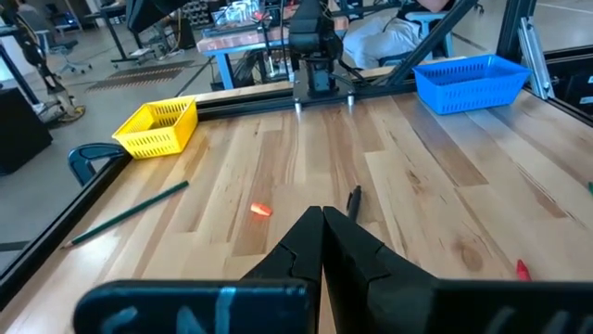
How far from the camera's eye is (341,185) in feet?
1.305

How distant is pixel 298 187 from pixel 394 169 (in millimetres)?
133

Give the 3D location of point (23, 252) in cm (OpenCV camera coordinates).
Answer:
(-32.9, 10.0, 35.6)

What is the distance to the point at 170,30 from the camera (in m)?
5.045

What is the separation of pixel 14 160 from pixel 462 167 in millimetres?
3430

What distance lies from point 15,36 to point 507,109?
4.572m

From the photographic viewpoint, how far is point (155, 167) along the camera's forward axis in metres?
0.510

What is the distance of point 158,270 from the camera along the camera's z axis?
1.062 feet

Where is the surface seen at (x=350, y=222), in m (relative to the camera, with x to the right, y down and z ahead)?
(0.016, 0.016, 0.090)

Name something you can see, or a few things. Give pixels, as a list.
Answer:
- yellow bin [158, 127]

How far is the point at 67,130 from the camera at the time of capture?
3.137 meters

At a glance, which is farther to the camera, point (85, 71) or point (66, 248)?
point (85, 71)

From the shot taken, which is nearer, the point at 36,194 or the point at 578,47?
the point at 578,47

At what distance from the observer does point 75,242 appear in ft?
1.238

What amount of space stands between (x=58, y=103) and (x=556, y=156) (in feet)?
14.269

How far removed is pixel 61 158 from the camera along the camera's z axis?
8.616 feet

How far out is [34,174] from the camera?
95.80 inches

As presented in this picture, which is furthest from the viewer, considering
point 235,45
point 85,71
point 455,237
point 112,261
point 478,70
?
point 85,71
